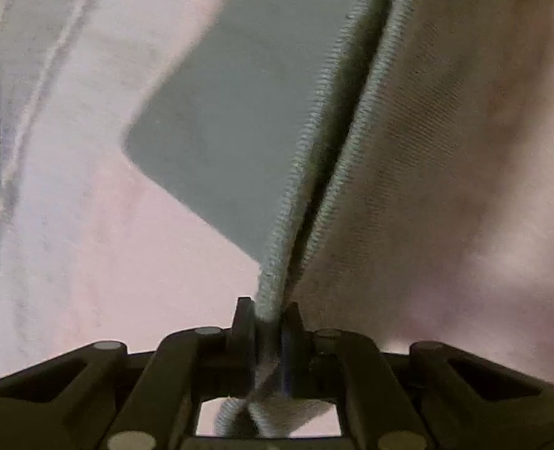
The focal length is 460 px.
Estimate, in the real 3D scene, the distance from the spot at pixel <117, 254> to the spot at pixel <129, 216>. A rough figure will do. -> ~4 cm
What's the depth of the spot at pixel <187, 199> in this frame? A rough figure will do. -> Roughly 39 cm.
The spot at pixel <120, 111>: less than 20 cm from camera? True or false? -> False
